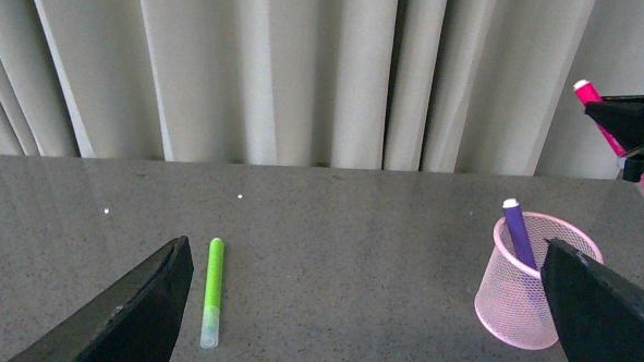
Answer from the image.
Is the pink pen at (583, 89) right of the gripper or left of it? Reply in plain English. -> The pink pen at (583, 89) is positioned to the gripper's right.
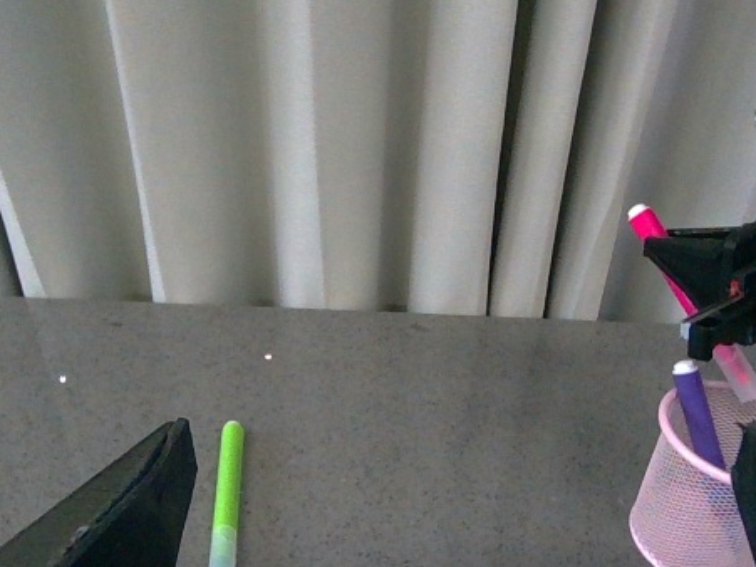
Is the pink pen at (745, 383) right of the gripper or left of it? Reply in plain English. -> The pink pen at (745, 383) is positioned to the gripper's right.
